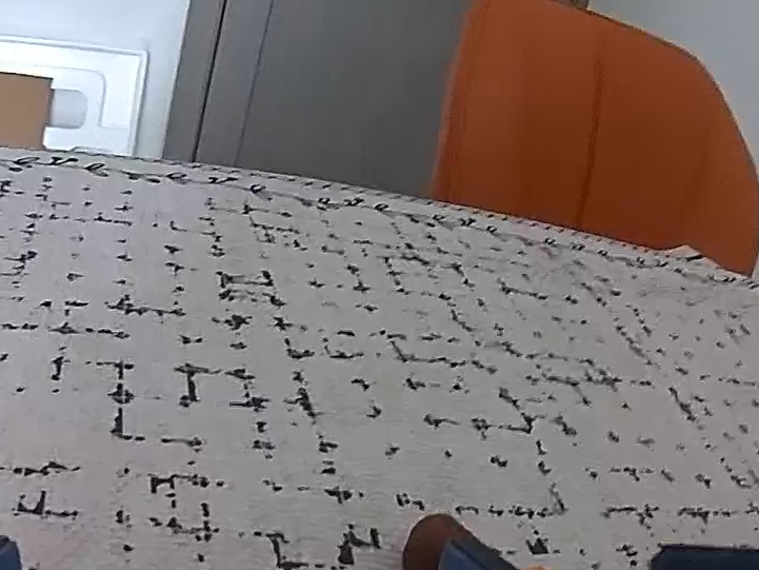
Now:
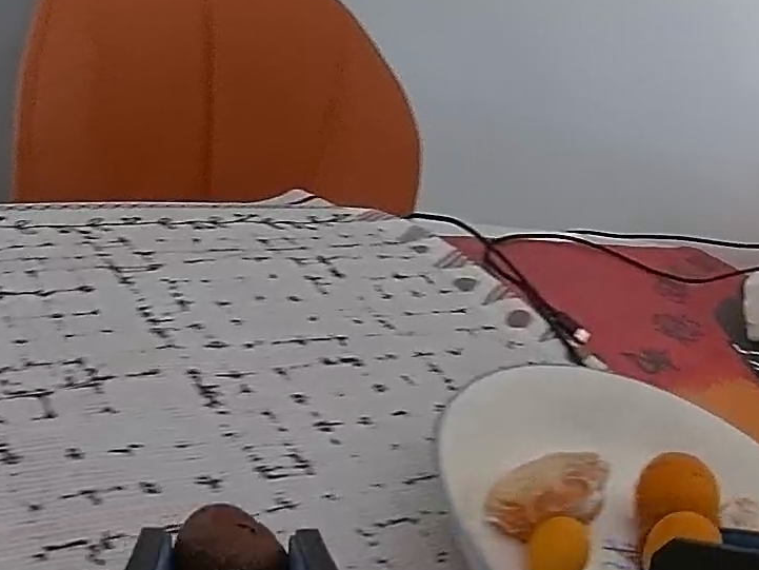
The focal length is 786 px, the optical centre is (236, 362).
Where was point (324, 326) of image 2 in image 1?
[746, 372]
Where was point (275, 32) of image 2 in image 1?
[654, 91]
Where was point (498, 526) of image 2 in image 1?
out of view
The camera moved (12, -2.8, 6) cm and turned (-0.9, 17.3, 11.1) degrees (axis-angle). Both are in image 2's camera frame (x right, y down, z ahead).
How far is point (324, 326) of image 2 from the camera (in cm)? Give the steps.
Match in image 1: (746, 372)
Lens distortion: too large to triangulate
Depth ≈ 39.6 cm
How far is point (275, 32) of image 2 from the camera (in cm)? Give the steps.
Match in image 1: (654, 91)
Lens distortion: too large to triangulate
Depth ≈ 79.5 cm
